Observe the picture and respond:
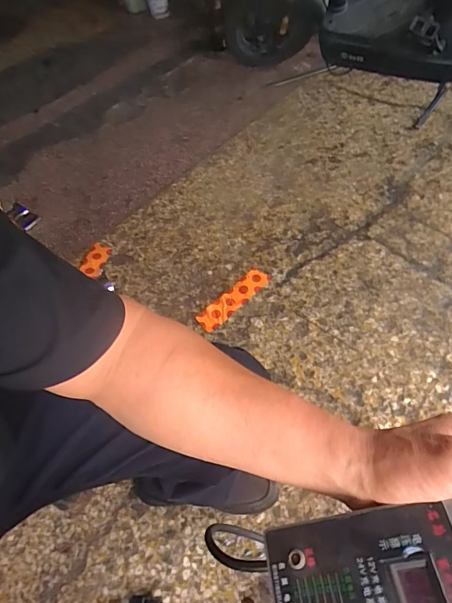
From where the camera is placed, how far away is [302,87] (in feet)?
4.785

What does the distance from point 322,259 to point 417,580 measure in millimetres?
847

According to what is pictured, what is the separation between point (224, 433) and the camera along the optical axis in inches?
11.05

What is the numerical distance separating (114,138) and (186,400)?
1317 millimetres

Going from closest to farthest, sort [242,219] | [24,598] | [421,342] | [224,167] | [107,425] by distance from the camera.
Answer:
[107,425] → [24,598] → [421,342] → [242,219] → [224,167]

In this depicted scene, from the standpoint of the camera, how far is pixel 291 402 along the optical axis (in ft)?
0.934

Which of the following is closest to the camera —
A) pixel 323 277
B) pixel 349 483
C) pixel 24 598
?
pixel 349 483

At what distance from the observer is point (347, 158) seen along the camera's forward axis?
1.226 metres

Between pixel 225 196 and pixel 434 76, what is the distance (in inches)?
29.94

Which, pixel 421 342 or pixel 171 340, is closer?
pixel 171 340

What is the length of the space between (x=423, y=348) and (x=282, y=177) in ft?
2.133

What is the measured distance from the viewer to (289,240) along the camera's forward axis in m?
1.055

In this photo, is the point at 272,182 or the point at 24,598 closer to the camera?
the point at 24,598

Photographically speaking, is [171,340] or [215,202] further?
[215,202]

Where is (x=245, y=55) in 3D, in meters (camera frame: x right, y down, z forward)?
(0.084, -1.034, 1.597)

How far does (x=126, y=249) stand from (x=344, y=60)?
3.371 ft

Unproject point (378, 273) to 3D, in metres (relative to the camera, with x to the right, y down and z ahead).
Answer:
(0.390, -0.072, 0.966)

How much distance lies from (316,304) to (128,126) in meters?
1.019

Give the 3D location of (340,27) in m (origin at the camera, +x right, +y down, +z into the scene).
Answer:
(0.361, -0.861, 1.192)

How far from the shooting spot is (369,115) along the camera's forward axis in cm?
133.6

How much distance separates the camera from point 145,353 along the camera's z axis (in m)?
0.295

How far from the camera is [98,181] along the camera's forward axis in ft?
4.076

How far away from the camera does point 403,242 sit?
1.024m
